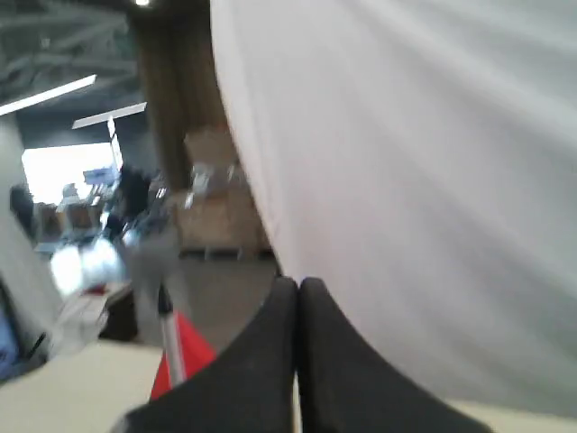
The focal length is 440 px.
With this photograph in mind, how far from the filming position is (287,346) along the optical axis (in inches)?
3.45

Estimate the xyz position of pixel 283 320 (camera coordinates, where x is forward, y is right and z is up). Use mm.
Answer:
(96, -1, -26)

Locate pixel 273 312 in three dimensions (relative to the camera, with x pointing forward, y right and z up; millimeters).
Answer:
(100, -3, -26)

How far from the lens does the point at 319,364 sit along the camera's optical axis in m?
0.077

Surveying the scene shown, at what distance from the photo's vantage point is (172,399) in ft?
0.214

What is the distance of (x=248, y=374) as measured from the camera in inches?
2.88

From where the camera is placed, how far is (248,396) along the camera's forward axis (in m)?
0.065

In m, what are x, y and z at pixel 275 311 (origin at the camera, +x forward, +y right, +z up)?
(0.100, -0.003, -0.025)

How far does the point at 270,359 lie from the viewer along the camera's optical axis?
79 mm

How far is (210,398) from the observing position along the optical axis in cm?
6.5

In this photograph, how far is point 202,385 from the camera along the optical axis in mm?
70

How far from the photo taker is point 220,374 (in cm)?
7.4
